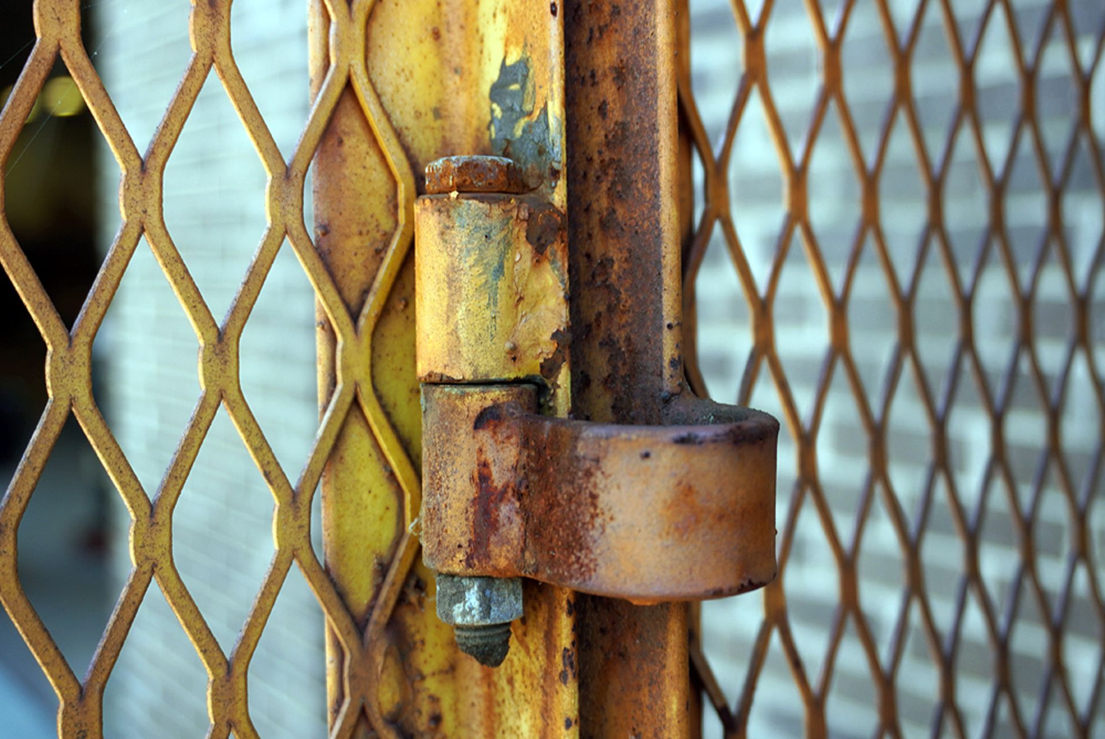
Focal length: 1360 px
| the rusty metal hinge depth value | 29.7 cm |
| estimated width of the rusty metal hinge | 7.6 cm |
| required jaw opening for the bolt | 2.1 cm |
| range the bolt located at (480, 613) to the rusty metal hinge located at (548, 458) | 3.9 cm |
